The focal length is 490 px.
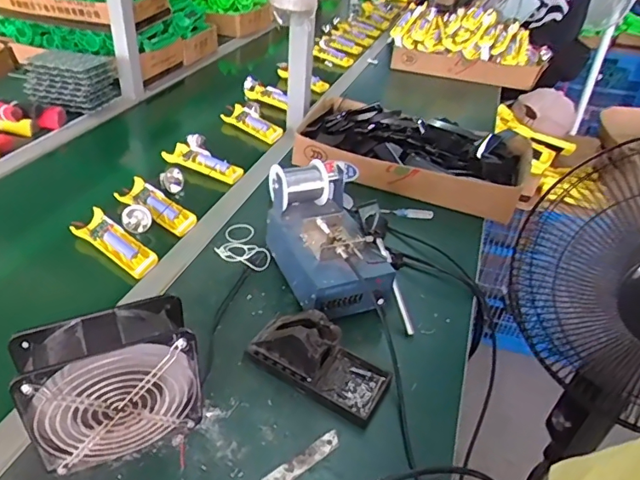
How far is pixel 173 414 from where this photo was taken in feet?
1.53

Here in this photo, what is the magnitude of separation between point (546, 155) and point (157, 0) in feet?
3.48

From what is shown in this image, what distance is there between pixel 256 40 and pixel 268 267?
4.078 feet

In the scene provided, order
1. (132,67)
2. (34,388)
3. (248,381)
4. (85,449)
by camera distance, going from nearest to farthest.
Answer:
1. (34,388)
2. (85,449)
3. (248,381)
4. (132,67)

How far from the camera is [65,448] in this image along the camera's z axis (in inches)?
16.67

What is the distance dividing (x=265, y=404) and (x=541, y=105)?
1.27 meters

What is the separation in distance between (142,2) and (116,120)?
28.9cm

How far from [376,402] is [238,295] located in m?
0.23

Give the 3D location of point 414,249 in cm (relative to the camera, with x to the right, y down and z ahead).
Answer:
(14.7, 1.6, 79.4)

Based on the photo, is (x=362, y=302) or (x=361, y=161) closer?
(x=362, y=302)

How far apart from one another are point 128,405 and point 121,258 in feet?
0.99

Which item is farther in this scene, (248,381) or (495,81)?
(495,81)

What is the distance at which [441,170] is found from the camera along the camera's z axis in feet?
2.96

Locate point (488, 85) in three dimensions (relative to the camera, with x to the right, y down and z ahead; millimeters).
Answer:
(516, -475, 1567)

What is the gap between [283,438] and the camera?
51.0cm

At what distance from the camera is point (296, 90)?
1042 mm

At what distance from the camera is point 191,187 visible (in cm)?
93.0

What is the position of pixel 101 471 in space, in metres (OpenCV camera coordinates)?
(-0.209, 0.221, 0.458)

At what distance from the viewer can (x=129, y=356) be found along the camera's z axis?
40.5cm

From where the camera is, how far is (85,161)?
42.71 inches

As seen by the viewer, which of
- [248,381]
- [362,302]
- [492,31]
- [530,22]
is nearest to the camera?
[248,381]

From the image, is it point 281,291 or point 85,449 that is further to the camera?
point 281,291

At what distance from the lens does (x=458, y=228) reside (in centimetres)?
93.4
